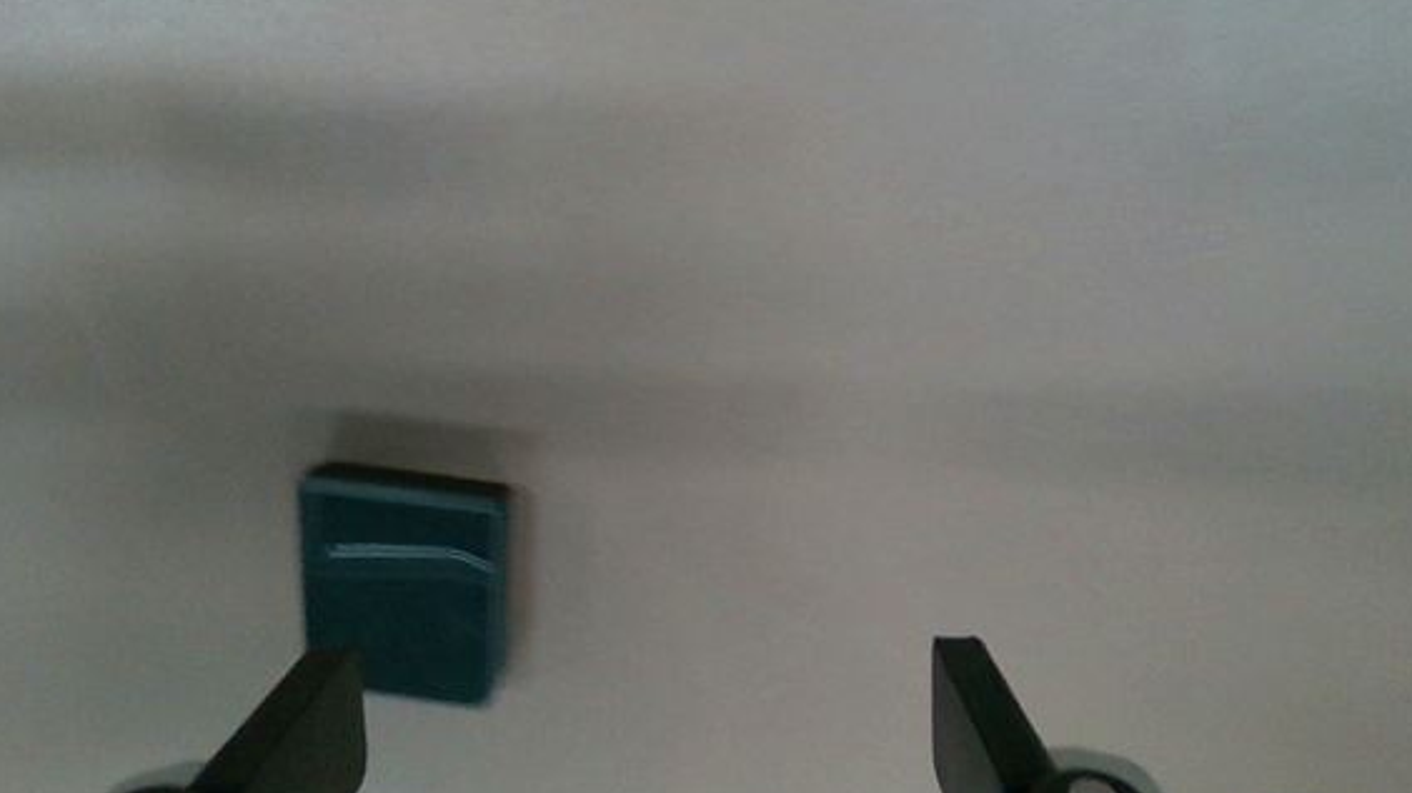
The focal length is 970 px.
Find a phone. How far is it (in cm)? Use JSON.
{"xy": [406, 586], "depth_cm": 33.4}
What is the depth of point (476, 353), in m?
0.330
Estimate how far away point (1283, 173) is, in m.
0.284
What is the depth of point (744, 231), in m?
0.308
